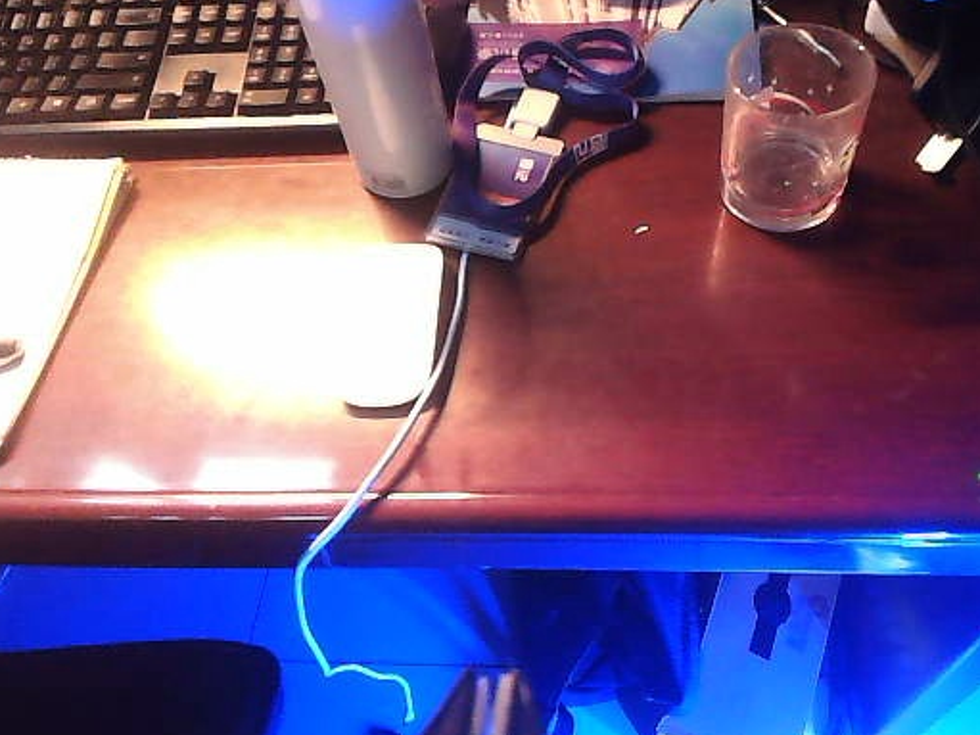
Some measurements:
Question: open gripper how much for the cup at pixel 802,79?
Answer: Close to 7.0 centimetres.

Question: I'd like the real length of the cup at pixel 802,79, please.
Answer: My estimate is 11.2 centimetres.

